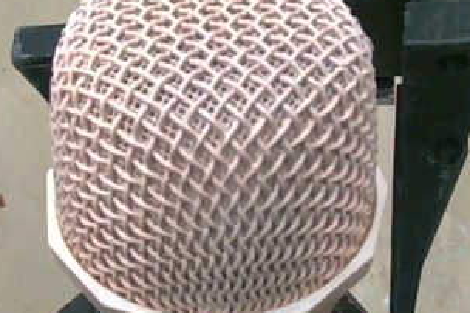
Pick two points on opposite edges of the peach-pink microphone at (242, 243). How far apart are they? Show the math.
Actual span ≈ 4.6 cm
Opposite edges: (50, 243), (374, 243)
Span in the image = 374 - 50 = 324 px
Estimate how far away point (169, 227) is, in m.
0.083
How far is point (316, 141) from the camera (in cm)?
8.3
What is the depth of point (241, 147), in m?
0.079
